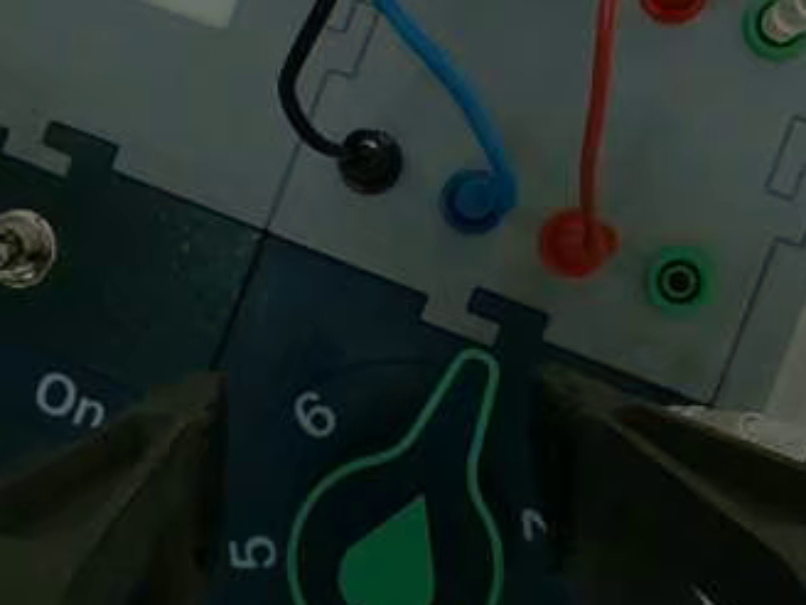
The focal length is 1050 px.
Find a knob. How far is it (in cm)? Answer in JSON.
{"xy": [404, 547], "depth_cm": 19.7}
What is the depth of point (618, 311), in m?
0.22
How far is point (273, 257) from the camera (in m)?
0.22
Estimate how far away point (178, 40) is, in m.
0.23
